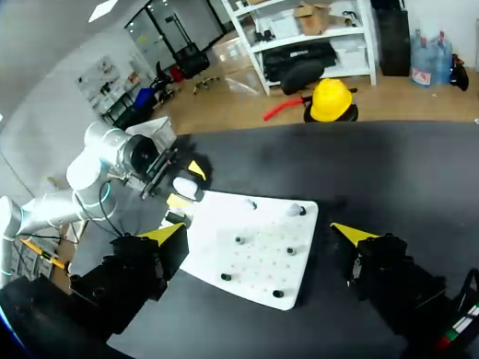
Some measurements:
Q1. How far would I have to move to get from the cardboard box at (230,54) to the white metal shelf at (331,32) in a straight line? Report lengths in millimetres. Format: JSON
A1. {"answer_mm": 1040}

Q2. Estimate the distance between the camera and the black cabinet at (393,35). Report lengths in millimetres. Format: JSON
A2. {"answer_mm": 1223}

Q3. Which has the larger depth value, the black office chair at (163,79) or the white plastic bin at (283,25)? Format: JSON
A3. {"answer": "black office chair"}

